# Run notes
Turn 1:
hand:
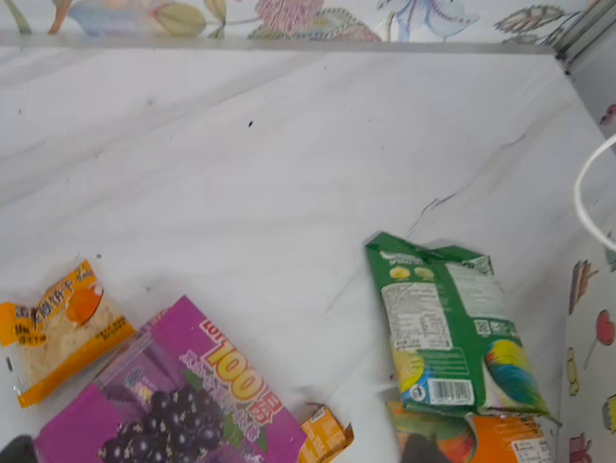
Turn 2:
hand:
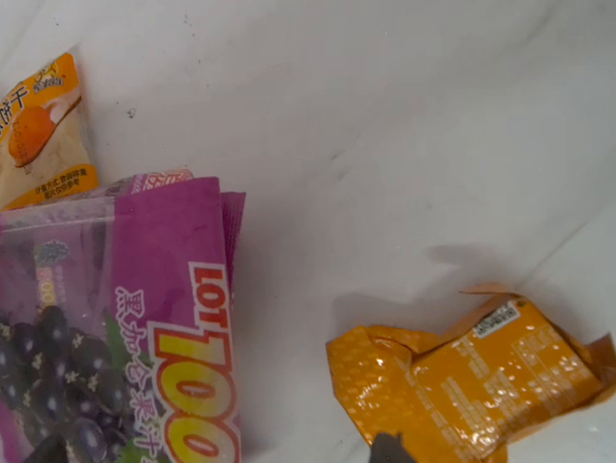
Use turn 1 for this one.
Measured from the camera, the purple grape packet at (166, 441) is 26.4 cm away.
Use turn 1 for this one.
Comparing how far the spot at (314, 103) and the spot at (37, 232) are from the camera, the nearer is the spot at (37, 232).
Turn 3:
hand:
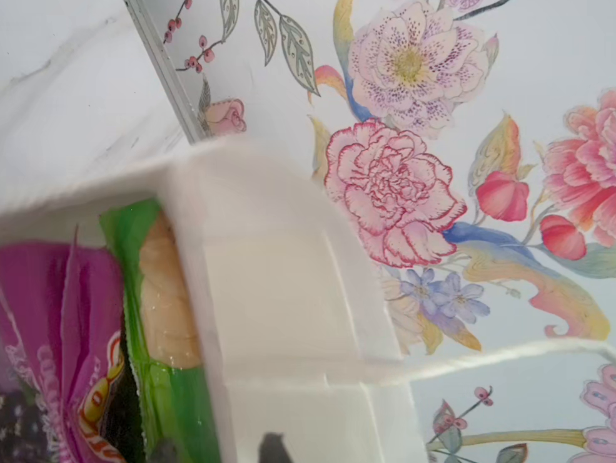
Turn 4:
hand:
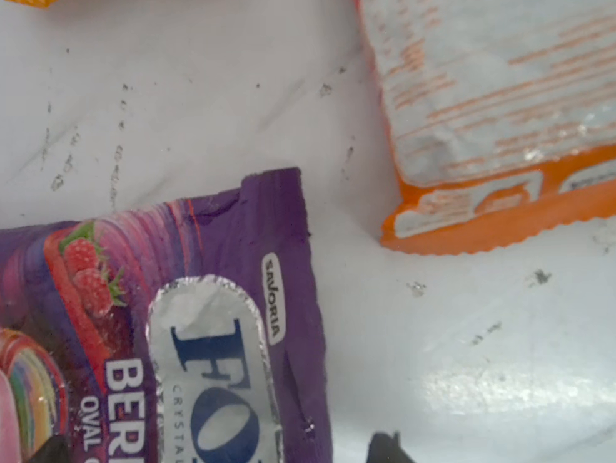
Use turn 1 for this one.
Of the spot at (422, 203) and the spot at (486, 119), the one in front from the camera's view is the spot at (422, 203).
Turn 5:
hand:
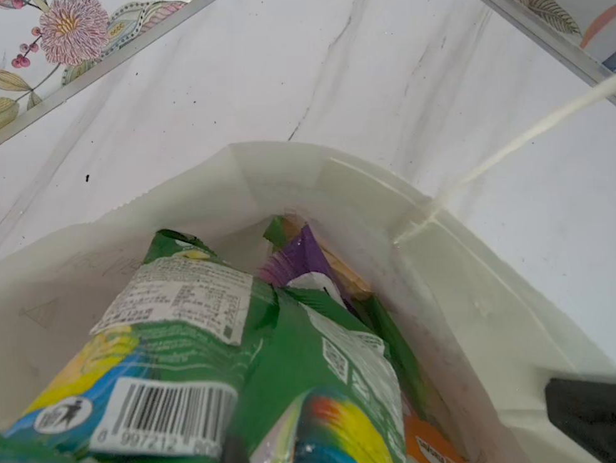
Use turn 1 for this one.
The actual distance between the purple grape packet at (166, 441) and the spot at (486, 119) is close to 53.0 cm.
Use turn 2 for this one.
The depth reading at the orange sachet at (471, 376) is 15.1 cm.
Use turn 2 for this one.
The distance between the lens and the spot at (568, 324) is 15.8 cm.
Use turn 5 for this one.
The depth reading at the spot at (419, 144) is 47.5 cm.
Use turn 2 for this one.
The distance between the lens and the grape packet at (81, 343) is 13.3 cm.
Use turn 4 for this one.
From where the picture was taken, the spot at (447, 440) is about 13.6 cm away.
